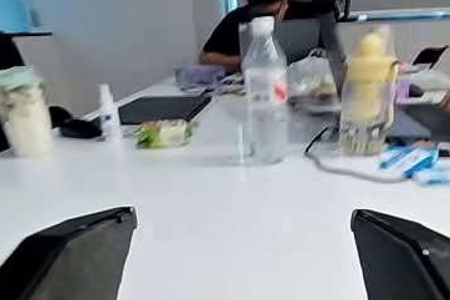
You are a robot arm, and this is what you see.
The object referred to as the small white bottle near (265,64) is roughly 8.9 in long.
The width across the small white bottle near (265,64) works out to 2.5 in.
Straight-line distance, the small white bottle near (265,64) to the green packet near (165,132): 10.7 in.
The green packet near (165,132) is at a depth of 29.8 in.
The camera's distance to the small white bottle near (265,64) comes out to 23.0 in.
